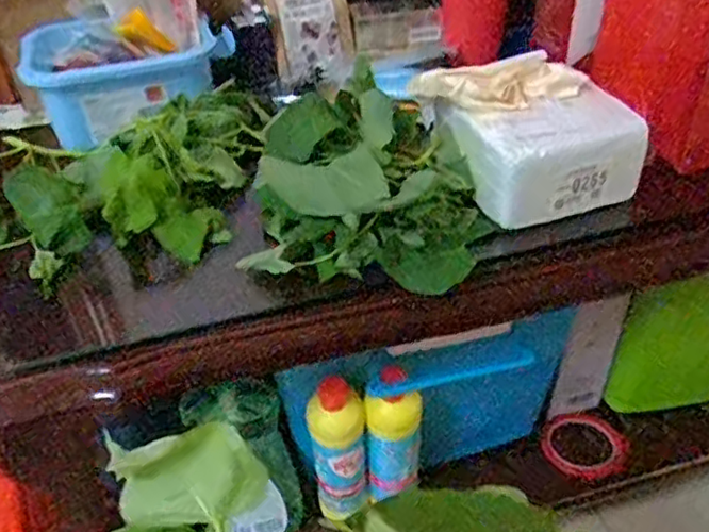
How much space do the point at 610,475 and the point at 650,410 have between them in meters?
0.100

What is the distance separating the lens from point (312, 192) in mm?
569

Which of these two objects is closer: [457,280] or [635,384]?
[457,280]

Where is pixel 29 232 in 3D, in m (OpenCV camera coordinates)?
(-0.294, -0.030, 0.610)

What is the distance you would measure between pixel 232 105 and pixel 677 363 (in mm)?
623

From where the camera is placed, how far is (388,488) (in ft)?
2.491

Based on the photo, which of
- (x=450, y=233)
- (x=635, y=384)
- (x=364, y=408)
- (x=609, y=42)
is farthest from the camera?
(x=635, y=384)

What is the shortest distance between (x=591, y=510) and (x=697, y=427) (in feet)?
0.572

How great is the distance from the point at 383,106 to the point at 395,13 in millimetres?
353

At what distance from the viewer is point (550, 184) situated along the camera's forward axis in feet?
1.922

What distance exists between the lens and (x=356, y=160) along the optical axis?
57.5 centimetres

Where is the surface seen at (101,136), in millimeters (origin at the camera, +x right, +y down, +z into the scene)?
(-268, -137, 716)

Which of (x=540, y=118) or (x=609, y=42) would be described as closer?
(x=540, y=118)

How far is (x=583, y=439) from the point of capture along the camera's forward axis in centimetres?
88.6

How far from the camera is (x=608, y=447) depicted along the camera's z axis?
34.77 inches

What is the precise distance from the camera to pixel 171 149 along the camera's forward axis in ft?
2.186

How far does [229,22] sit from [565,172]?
0.450m

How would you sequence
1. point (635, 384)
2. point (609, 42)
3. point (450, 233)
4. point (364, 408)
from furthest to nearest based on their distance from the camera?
1. point (635, 384)
2. point (609, 42)
3. point (364, 408)
4. point (450, 233)

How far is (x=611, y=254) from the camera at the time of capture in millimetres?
631

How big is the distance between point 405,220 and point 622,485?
0.544 m

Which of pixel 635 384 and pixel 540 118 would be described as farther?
pixel 635 384

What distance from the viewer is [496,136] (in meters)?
0.580

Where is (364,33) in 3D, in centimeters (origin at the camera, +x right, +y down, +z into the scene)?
(1.2, -28.5, 82.7)
